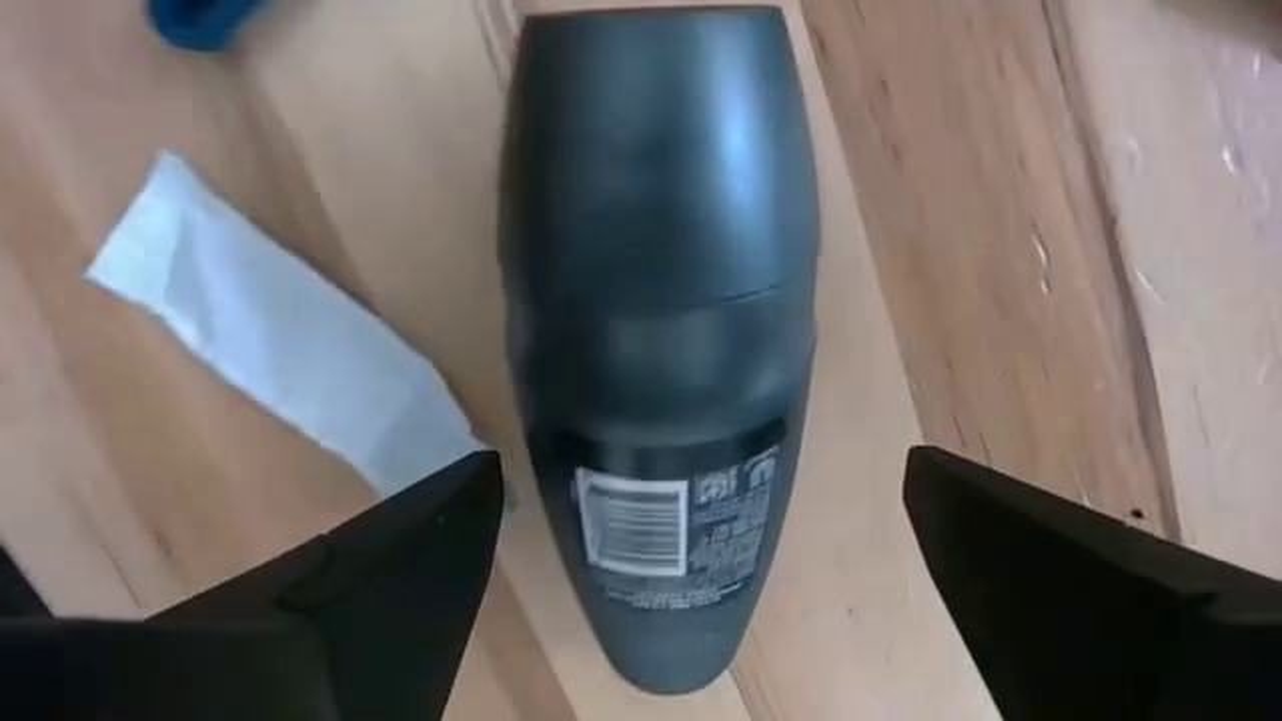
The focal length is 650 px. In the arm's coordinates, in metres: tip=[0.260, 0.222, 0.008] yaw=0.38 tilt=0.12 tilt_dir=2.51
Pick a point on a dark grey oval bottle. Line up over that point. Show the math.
Dark grey oval bottle: at (662, 211)
Going straight down, the gripper lands at: (716, 471)
Error right in the image: about -0.009 m
Error up in the image: about 0.043 m
Image right, in the arm's axes = (cos(yaw), sin(yaw)) = (cos(0.38), sin(0.38)) = (0.929, 0.371)
Image up, in the arm's axes = (-sin(yaw), cos(yaw)) = (-0.371, 0.929)
Move = error right * image right + error up * image up = -0.009 * (0.929, 0.371) + 0.043 * (-0.371, 0.929) = (-0.024, 0.037) m
New position = tip + move = (0.260, 0.222) + (-0.024, 0.037) = (0.236, 0.259) m
Distance to move = sqrt((-0.024)^2 + 0.037^2) = 0.044 m
Already lined up (within 0.02 m)? 0.044 >= 0.02, so no
